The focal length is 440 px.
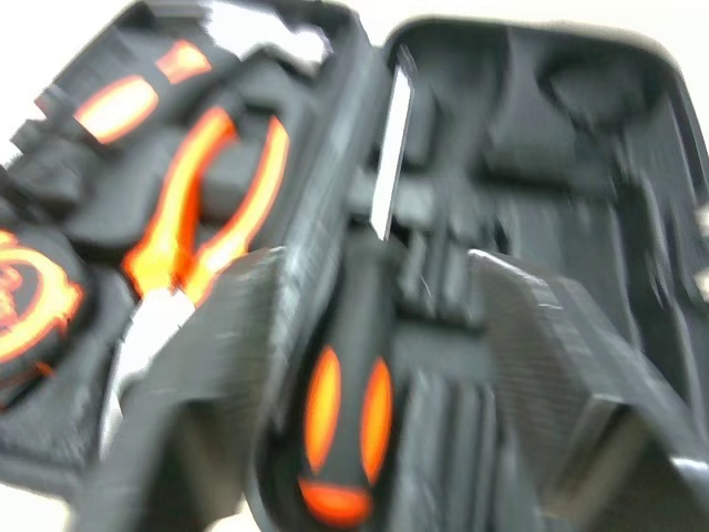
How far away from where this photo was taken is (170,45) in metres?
0.218

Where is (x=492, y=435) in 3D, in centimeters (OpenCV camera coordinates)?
(4.6, 5.6, 14.4)

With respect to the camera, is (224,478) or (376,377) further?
(376,377)

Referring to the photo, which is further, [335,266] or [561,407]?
[335,266]

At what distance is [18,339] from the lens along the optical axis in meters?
0.149

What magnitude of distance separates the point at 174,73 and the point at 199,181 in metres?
0.063

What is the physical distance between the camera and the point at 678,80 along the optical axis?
0.210 metres

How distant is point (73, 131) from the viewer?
0.185m

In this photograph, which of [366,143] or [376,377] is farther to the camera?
[366,143]

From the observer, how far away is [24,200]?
0.174m

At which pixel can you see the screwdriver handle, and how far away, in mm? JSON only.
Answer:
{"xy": [345, 421], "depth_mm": 127}

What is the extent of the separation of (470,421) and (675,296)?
0.305ft

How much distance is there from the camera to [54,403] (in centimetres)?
14.7

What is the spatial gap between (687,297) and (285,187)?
162 millimetres

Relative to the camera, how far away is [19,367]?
0.484ft

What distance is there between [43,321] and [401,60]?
206mm

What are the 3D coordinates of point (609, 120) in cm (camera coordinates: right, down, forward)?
(12.7, -7.3, 21.6)

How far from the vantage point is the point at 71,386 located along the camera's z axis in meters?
0.149
